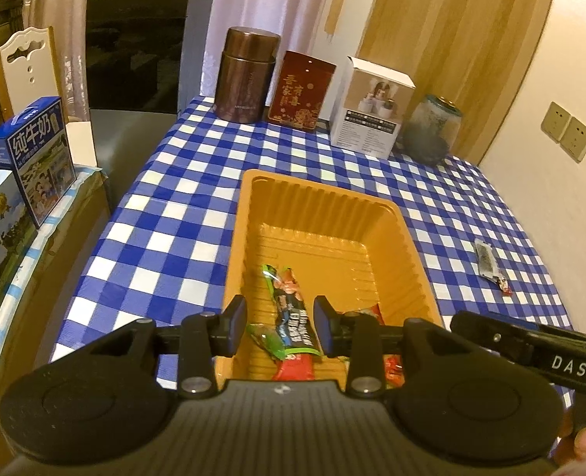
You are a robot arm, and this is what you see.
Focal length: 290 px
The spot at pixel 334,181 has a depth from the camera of fifty centimetres.
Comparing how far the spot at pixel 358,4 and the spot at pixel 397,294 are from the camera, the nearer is the spot at pixel 397,294.
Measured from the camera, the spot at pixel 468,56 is fifty-four centimetres away.
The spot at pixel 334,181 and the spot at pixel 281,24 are one hundred thirteen centimetres apart.
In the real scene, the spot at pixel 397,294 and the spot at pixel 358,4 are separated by seventy-two centimetres, point to point.
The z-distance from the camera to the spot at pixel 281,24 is one hundred thirteen centimetres.
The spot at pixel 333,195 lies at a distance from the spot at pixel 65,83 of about one hundred ninety-seven centimetres.
